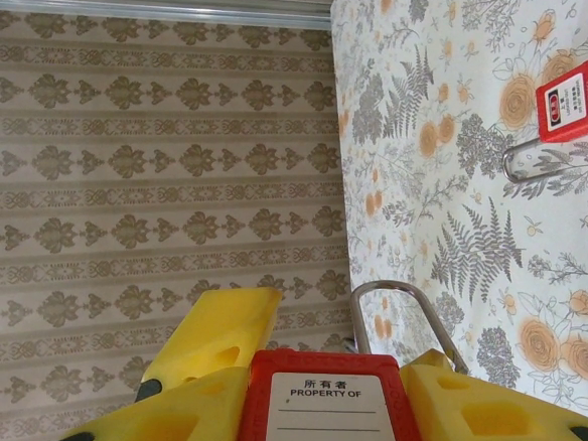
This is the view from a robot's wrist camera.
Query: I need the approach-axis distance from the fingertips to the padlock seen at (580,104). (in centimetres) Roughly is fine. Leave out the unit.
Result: 18
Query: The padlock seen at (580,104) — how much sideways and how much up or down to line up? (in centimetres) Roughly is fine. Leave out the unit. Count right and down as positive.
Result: [+15, -4]
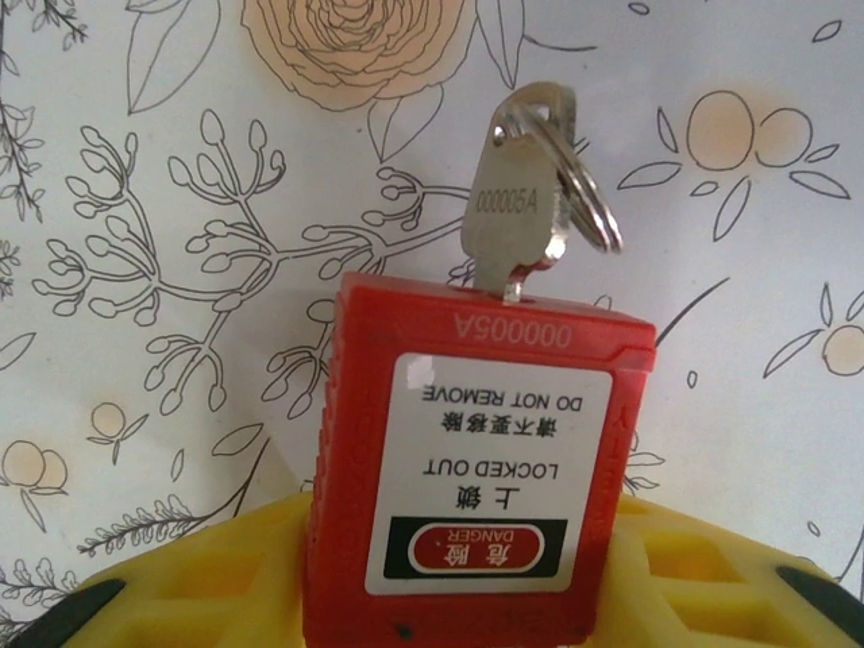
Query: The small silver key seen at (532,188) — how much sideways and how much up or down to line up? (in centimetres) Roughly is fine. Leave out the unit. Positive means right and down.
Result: [+1, -6]
